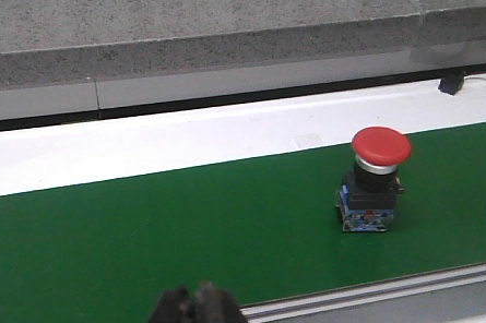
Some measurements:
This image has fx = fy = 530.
I'd like the distance from the camera to the red button. (in millimetres) -> 357 mm.
For my lab report, what is the width of the red button, in millimetres? -> 37 mm.
